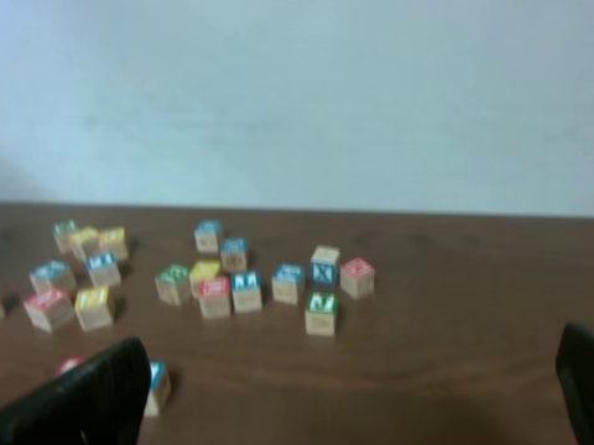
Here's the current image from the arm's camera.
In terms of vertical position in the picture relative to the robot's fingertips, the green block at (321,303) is further up.
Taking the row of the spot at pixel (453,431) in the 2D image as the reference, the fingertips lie above it.
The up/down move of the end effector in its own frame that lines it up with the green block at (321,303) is 18.3 cm down.
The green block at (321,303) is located 33.2 cm from the end effector's fingertips.
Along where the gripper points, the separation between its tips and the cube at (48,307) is 26.5 cm.
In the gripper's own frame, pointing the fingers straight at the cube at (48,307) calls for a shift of 30.8 cm left and 18.2 cm down.
